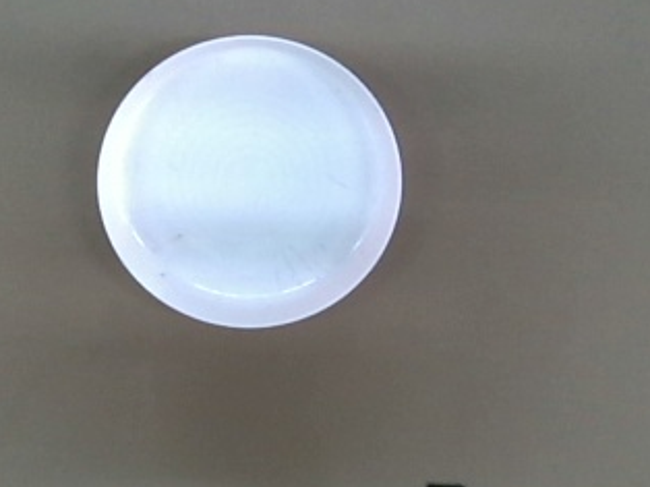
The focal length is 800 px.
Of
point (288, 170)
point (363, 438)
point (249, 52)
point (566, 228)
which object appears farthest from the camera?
point (363, 438)

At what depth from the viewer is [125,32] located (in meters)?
0.464

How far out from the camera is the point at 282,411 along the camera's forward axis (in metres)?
0.562

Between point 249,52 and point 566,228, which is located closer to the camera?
point 249,52

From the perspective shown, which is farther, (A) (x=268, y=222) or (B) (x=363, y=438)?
(B) (x=363, y=438)

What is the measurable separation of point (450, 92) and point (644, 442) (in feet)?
0.963

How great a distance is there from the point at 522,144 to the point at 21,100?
31.1 centimetres

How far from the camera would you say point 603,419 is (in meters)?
0.584

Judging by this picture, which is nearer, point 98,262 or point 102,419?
point 98,262

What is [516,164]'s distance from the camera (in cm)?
51.3

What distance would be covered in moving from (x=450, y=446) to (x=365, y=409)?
68mm

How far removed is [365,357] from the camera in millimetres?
552

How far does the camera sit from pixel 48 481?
1.862ft

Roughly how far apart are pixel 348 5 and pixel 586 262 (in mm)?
229

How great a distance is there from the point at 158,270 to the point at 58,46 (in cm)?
15.2

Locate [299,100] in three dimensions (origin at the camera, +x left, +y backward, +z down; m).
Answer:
(0.016, -0.483, -0.087)

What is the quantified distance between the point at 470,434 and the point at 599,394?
92 millimetres

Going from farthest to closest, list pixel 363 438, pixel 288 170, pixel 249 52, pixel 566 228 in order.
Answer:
1. pixel 363 438
2. pixel 566 228
3. pixel 288 170
4. pixel 249 52

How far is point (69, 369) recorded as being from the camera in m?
0.538

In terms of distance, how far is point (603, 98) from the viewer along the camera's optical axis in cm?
50.4

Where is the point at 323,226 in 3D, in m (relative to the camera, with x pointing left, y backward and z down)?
(0.002, -0.511, -0.011)

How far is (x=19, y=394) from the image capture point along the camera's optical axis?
541 millimetres

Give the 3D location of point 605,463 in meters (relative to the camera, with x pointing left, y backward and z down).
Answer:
(-0.198, -0.597, 0.156)
